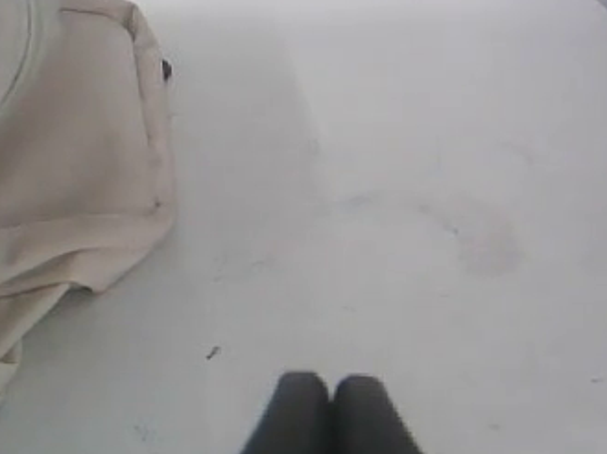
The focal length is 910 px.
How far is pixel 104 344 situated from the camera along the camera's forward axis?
1.188 feet

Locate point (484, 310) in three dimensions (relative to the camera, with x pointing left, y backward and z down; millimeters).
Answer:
(-71, -357, 33)

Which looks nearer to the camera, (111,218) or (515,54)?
(111,218)

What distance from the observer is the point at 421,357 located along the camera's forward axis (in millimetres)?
341

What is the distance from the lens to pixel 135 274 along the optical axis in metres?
0.395

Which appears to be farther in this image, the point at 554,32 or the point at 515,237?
the point at 554,32

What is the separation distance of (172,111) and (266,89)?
5.5cm

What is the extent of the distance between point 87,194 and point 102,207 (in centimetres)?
1.0

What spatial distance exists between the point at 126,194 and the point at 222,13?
249mm

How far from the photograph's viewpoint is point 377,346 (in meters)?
0.347

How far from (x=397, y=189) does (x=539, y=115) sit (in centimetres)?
9.7

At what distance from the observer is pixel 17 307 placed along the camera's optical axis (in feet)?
1.170

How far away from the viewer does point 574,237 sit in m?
0.387

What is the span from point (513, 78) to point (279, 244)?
0.603 feet

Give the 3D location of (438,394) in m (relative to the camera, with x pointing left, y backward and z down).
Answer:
(-0.048, -0.326, 0.060)

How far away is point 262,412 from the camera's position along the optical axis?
0.327 metres

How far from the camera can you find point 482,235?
39.4cm

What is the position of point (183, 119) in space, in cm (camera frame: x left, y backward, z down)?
(6.6, -50.0, -5.9)

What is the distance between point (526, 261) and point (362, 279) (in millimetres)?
69

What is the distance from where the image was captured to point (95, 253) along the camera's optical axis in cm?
37.2
